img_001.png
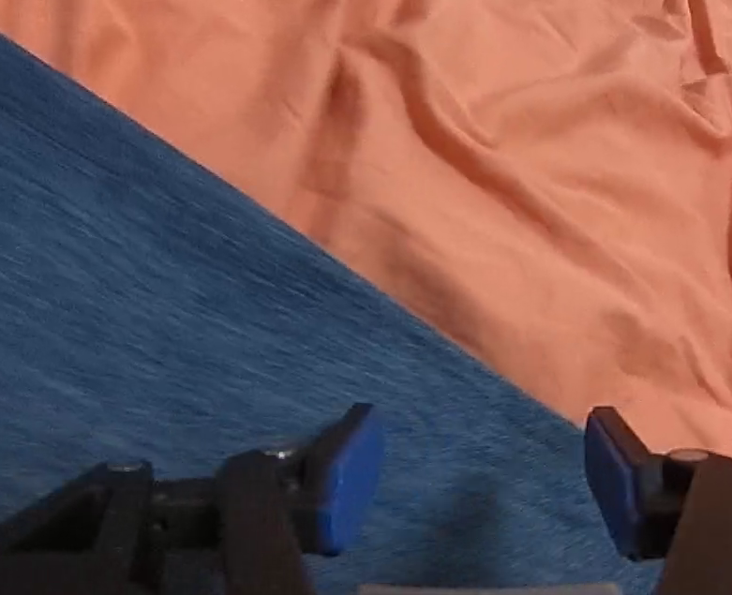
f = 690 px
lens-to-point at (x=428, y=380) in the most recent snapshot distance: 18.7 centimeters
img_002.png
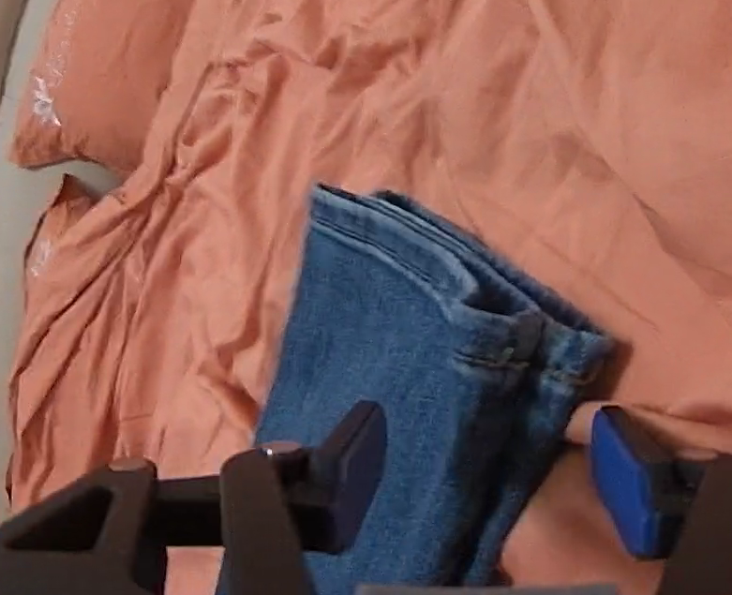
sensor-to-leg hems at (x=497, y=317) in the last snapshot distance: 18.3 centimeters
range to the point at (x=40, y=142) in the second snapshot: 113.3 centimeters
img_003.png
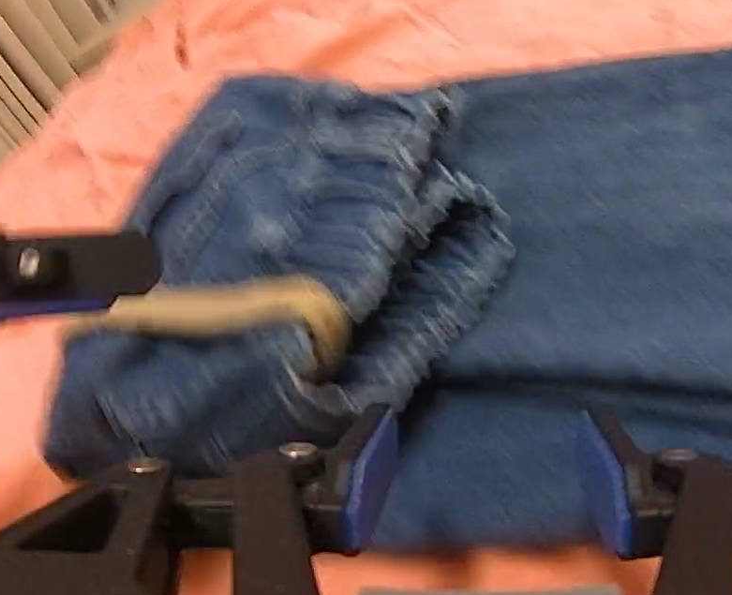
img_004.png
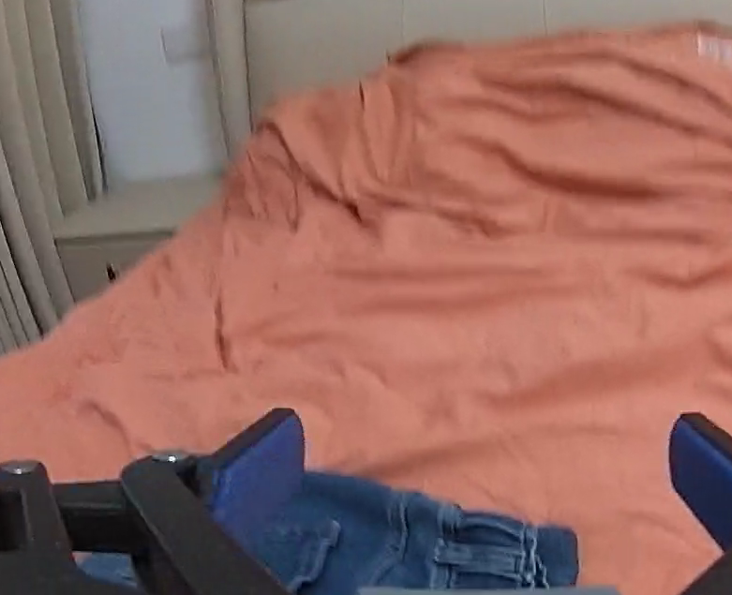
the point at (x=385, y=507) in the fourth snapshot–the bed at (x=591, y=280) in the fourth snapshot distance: 38.6 centimeters
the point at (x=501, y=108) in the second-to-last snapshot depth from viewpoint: 33.6 centimeters
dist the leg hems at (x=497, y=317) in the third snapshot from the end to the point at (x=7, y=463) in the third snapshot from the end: 143.2 centimeters
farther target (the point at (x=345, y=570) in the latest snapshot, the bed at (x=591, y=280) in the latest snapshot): The bed at (x=591, y=280) in the latest snapshot
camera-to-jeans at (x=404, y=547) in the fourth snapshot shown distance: 40.2 centimeters
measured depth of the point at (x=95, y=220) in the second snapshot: 98.2 centimeters
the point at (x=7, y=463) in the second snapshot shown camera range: 131.8 centimeters
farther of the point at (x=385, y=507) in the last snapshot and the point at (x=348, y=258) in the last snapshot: The point at (x=348, y=258) in the last snapshot
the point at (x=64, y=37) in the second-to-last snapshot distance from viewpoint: 160.2 centimeters
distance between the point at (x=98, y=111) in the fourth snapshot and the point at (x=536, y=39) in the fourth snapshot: 124.4 centimeters
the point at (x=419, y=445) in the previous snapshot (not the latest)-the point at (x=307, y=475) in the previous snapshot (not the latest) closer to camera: The point at (x=307, y=475) in the previous snapshot (not the latest)
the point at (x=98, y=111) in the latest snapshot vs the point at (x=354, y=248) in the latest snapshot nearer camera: The point at (x=354, y=248) in the latest snapshot
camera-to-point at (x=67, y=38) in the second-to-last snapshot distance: 161.3 centimeters
